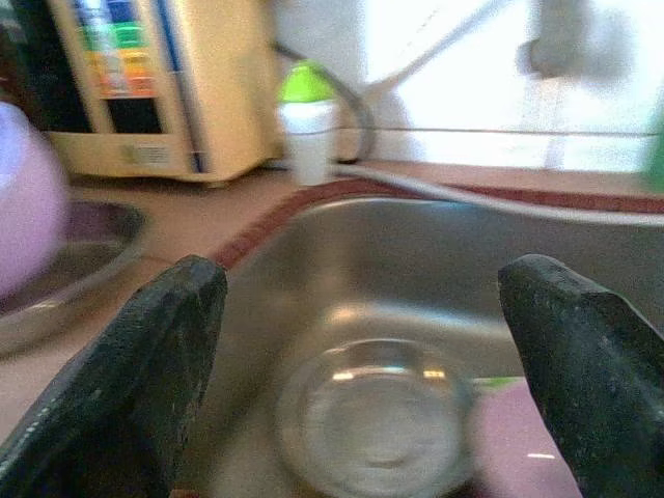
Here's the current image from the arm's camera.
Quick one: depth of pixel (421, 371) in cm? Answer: 35.4 cm
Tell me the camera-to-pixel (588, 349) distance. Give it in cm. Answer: 6.8 cm
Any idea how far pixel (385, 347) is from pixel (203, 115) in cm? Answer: 25.9 cm
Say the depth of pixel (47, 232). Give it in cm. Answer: 24.6 cm
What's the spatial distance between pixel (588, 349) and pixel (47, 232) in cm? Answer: 27.5 cm
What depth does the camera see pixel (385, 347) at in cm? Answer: 38.0 cm
